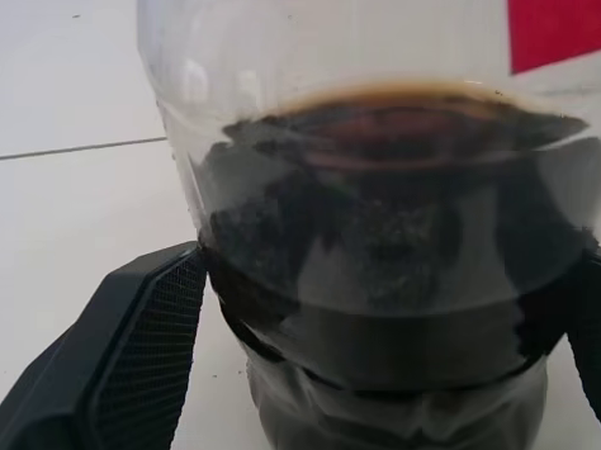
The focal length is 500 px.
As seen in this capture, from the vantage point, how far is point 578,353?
82 millimetres

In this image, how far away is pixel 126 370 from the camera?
6.6 centimetres

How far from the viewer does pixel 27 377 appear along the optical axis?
0.207ft

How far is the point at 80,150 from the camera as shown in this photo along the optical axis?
0.232 meters

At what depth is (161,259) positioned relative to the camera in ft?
0.277

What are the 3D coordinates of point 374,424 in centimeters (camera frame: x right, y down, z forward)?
(1.2, 3.2, 7.9)

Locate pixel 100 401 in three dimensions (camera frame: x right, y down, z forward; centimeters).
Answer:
(-2.3, 2.1, 6.1)

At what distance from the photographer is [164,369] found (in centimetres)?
7.7

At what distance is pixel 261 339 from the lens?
8.4 cm

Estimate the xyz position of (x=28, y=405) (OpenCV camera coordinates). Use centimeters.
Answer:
(-3.1, 2.1, 6.0)

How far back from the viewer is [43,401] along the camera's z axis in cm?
6.0

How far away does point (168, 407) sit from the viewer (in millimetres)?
79
